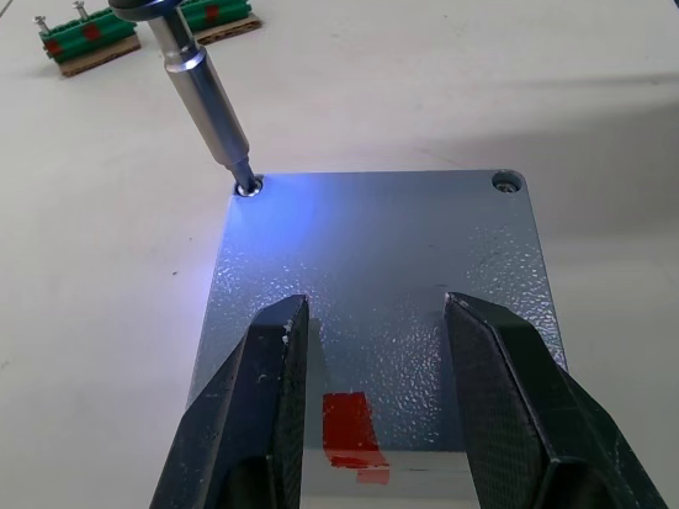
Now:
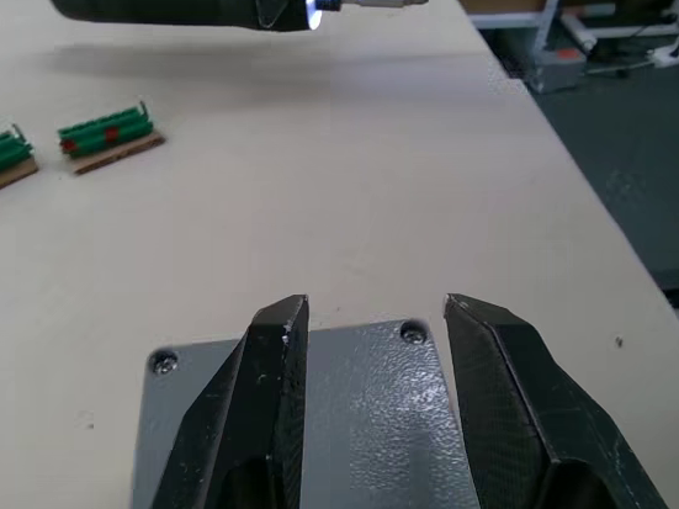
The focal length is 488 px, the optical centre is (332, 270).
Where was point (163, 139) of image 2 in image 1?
[260, 23]
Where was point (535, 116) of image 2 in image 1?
[676, 17]
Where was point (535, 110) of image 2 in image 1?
[677, 10]
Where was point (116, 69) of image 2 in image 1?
out of view
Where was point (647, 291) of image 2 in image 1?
out of view
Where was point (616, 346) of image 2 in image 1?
out of view
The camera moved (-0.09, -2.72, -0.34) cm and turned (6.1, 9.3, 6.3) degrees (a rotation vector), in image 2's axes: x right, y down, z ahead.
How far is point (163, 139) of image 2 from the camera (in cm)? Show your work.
In image 1: (260, 23)
Lens distortion: small
With the camera's turn undone = (260, 23) rotated by (-6.1, -9.3, -6.3) degrees = (158, 90)
Disparity in y = 90 - 139 = -49 px
Pixels from centre = 90 - 270 = -180 px
Depth = (focal length * move down - pixels from centre * move ahead) / disparity = (488 * (-2.72) - (-180) * (-0.34)) / (-49) = (-1327.36 - 61.2) / (-49) = -1388.56 / (-49) = 28.3 cm
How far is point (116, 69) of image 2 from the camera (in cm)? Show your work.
In image 1: out of view, so can't triangulate
Estimated depth ≈ 32.0 cm
